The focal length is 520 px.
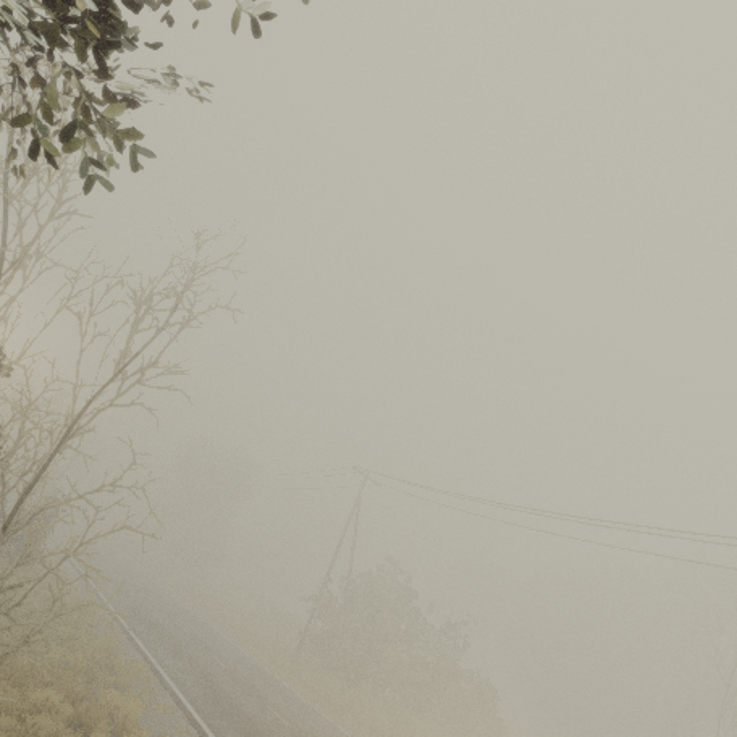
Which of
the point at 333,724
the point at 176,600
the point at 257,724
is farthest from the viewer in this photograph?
the point at 176,600

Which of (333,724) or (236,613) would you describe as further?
(236,613)

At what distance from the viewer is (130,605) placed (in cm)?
2497

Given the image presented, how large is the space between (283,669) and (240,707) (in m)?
11.6

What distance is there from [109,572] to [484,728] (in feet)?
77.0

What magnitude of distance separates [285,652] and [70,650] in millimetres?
17821

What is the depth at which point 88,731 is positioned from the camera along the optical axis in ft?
35.1

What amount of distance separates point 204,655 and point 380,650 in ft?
40.6

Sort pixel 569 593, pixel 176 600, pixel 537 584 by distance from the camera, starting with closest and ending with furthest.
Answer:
pixel 176 600, pixel 569 593, pixel 537 584

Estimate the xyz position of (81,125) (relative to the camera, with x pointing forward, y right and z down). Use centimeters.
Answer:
(291, -175, -147)

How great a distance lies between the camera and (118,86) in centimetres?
352

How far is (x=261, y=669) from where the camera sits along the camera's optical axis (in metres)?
23.5

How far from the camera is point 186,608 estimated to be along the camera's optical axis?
3218cm

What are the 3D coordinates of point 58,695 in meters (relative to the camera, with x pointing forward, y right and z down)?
(10.56, -6.63, 6.95)

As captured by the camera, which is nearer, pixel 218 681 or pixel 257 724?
pixel 257 724

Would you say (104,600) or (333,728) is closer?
(333,728)

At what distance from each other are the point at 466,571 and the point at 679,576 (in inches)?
1060

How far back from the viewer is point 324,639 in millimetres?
31911
